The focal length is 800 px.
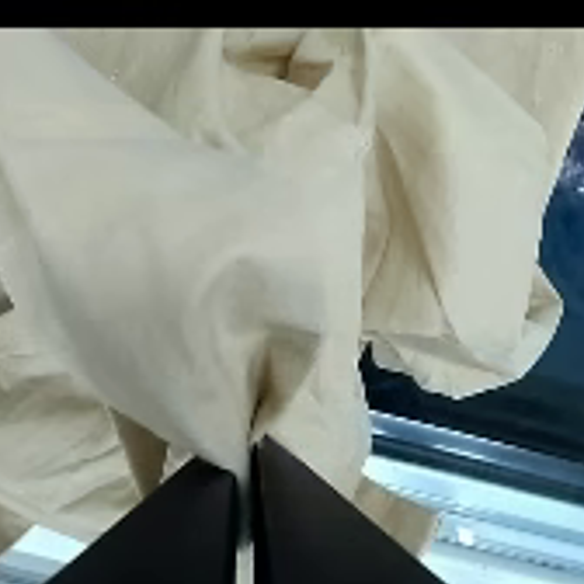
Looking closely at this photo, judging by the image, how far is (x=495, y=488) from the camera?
1.401 feet

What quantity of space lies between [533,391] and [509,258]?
0.107 m

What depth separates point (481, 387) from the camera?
0.388m

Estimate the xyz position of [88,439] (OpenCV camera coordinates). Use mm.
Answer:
(-91, 66, 350)

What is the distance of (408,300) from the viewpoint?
0.343 meters

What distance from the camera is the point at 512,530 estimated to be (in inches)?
17.02

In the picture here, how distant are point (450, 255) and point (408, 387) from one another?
11.0 cm

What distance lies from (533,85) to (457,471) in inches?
7.69

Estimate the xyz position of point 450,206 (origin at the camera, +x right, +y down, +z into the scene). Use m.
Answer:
(0.062, -0.033, 0.321)

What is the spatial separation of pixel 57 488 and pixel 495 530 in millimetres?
236

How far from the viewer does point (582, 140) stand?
384mm

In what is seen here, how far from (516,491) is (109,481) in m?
0.216

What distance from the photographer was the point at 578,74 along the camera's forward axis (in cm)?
35.9

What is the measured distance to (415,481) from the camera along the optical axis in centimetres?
42.7

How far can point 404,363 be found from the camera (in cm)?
39.1

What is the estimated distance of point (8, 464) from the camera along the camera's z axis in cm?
34.2

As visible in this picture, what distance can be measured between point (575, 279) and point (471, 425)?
90mm

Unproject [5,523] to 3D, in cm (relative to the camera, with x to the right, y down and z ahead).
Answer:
(-16.0, 12.9, 42.7)
